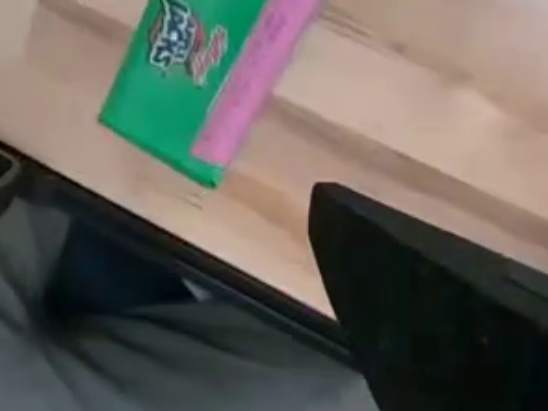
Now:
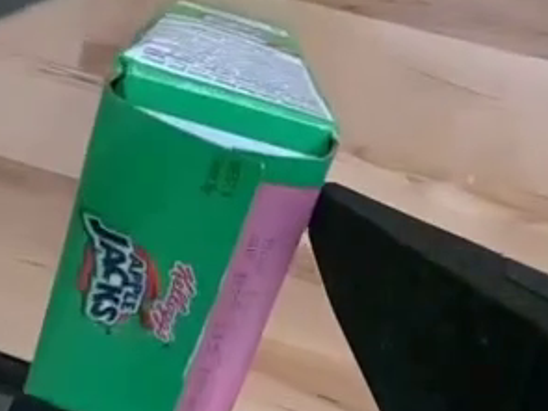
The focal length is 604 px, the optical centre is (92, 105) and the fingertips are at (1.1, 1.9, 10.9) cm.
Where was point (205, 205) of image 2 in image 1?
out of view
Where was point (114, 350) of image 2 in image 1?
[164, 89]
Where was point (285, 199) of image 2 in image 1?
out of view
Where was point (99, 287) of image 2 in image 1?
[162, 40]
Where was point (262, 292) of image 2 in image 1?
[272, 57]
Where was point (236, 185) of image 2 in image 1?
out of view
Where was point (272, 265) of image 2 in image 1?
[282, 37]
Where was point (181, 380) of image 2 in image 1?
[204, 114]
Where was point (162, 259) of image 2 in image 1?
[208, 22]
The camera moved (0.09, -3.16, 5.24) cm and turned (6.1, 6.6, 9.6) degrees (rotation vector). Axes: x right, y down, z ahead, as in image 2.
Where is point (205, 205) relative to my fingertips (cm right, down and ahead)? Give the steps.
In image 1: out of view, so can't triangulate
Depth by eye ≈ 9.5 cm
Right of the camera = (x - centre x) · depth / focal length = (205 - 92) · 9.5 / 604 = 1.8 cm
Down from the camera = (y - centre y) · depth / focal length = (205 - 105) · 9.5 / 604 = 1.6 cm
From the fingertips = (right, down, depth) - fingertips = (1.8, 1.6, 9.5) - (1.1, 1.9, 10.9) = (0.7, -0.3, -1.4) cm
Between the fingers? yes
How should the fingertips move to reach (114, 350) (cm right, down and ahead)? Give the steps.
In image 1: (164, 89)
Lens distortion: small
Corrected for the turn = (164, 89) rotated by (-6.1, -6.6, -9.6) degrees = (96, 147)
Parallax in y = 147 - 350 = -203 px
Pixels from centre = 147 - 105 = 42 px
Depth = (focal length · move down - pixels from centre · move ahead) / parallax = (604 · (-3.16) - 42 · 5.24) / (-203) = (-1908.64 - 220.08) / (-203) = -2128.72 / (-203) = 10.5 cm
Right of the camera = (x - centre x) · depth / focal length = (114 - 92) · 10.5 / 604 = 0.4 cm
Down from the camera = (y - centre y) · depth / focal length = (350 - 105) · 10.5 / 604 = 4.3 cm
From the fingertips = (right, down, depth) - fingertips = (0.4, 4.3, 10.5) - (1.1, 1.9, 10.9) = (-0.7, 2.4, -0.4) cm
Between the fingers? no
